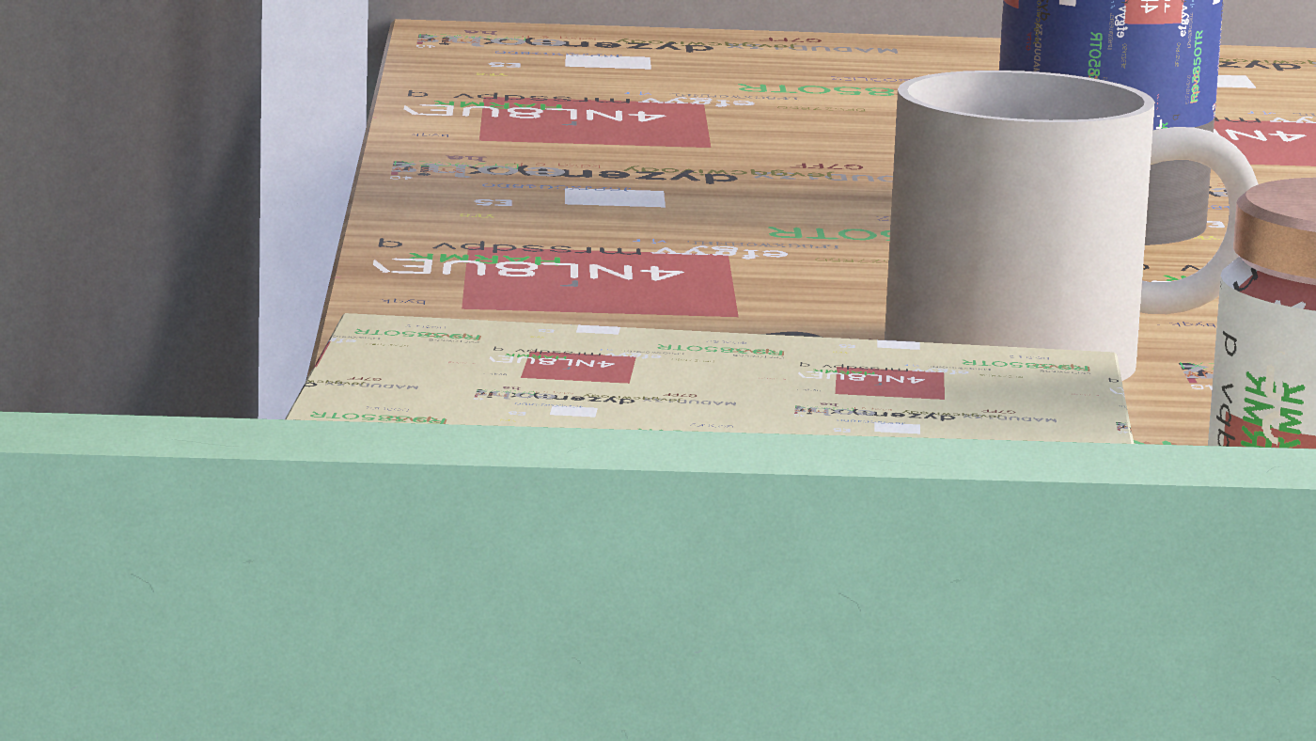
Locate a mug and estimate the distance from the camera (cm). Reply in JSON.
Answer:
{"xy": [1036, 212], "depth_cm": 116.3}

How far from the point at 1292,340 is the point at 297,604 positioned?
42.2 cm

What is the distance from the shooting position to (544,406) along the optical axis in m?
0.92

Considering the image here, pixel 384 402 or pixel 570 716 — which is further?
pixel 384 402

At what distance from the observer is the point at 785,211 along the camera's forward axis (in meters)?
1.40

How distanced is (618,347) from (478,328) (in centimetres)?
3.7

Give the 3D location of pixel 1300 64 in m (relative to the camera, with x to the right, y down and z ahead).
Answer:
(0.275, -0.131, 1.700)

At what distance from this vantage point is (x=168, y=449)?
0.55 meters

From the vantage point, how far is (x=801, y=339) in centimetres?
98.8

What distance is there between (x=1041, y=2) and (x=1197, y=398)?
0.22 m

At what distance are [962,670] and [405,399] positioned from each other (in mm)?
382

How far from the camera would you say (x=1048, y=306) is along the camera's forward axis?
1.17m

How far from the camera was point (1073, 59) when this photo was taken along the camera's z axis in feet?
4.43

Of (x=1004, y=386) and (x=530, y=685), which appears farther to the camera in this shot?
(x=1004, y=386)

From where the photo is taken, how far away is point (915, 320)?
1.19 metres

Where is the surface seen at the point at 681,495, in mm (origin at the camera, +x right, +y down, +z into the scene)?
(3, 17, 549)

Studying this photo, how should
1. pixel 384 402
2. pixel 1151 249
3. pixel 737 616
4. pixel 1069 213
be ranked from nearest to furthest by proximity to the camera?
1. pixel 737 616
2. pixel 384 402
3. pixel 1069 213
4. pixel 1151 249

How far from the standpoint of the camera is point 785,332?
1.20m
